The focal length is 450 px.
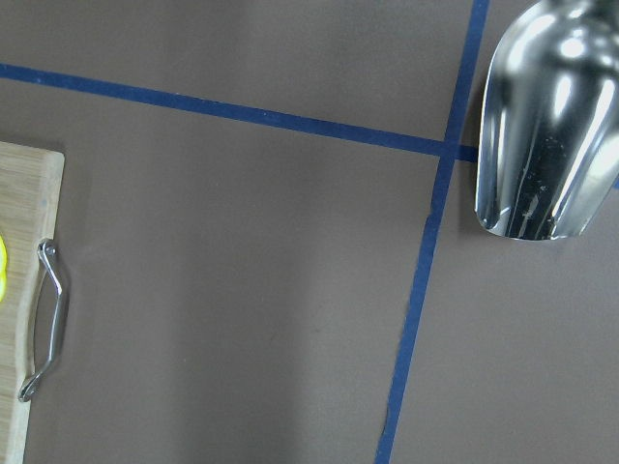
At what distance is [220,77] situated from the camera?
30.3 centimetres

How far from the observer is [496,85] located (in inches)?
10.53

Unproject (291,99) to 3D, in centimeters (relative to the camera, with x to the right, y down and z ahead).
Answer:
(-1.3, -8.8, 30.0)

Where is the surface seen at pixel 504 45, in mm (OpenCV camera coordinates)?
(113, -108, 261)

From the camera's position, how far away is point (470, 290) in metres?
0.30

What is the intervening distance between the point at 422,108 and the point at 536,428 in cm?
23.1

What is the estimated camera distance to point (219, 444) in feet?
1.06

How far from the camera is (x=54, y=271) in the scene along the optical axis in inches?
12.33

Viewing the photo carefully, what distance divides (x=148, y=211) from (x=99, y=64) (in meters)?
0.11

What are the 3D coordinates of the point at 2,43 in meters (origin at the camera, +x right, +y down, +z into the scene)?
(-0.216, -0.132, 0.311)

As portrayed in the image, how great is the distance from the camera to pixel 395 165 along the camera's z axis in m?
0.30

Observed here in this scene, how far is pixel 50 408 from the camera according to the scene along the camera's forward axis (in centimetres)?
32.9

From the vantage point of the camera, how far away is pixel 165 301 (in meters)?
0.32

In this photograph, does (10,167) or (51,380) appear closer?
(10,167)

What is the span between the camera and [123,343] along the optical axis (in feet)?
1.06

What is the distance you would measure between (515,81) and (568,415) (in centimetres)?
22.4

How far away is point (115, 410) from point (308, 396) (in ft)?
0.47

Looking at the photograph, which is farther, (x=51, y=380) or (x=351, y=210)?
(x=51, y=380)

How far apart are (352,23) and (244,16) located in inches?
2.85

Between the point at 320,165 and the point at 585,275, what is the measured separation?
0.19 metres
